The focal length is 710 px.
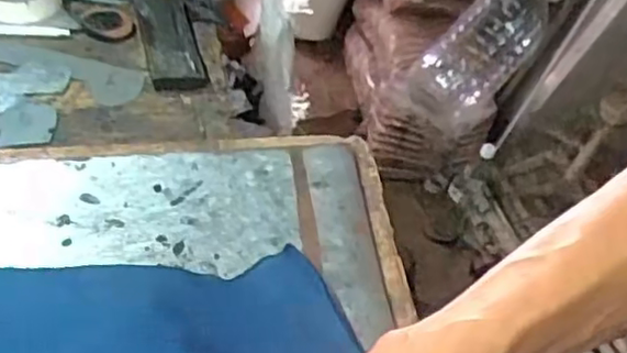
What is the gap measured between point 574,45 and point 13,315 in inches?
61.75

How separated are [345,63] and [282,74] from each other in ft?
3.713

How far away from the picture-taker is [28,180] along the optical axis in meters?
0.552

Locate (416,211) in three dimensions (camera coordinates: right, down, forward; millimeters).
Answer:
(276, 95, 1924)

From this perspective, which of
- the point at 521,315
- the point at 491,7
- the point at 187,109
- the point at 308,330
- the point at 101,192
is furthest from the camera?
the point at 491,7

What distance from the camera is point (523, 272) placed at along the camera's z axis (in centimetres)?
37.0

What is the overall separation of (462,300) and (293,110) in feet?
2.551

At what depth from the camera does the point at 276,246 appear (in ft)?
1.743

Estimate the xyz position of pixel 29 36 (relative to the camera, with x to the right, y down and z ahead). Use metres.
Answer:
(-0.291, -0.142, 0.722)

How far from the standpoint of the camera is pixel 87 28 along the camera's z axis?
2.447ft

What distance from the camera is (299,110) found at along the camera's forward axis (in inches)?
44.57

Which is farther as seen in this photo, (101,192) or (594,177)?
(594,177)

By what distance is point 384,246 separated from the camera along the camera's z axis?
54.6 cm

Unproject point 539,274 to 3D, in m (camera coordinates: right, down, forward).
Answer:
(0.114, 0.050, 0.364)

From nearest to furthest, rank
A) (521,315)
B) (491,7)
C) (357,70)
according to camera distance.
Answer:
(521,315)
(491,7)
(357,70)

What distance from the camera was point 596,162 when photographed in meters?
1.808

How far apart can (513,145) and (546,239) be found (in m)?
1.605

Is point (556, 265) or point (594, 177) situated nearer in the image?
point (556, 265)

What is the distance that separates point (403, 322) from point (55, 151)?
31.3cm

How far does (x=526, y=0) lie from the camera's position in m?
1.771

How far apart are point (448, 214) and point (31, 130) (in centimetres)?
142.7

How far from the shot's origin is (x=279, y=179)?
573 mm

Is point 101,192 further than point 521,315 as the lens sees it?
Yes
